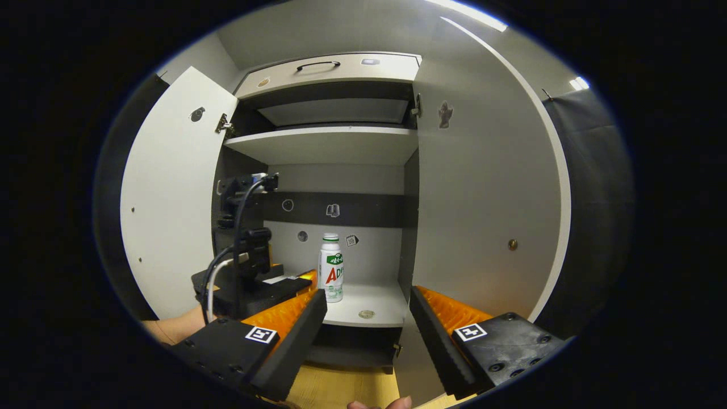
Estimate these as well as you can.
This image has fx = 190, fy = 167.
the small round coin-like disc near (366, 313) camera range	377 mm.
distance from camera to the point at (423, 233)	278 mm.
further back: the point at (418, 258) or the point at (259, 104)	The point at (259, 104).
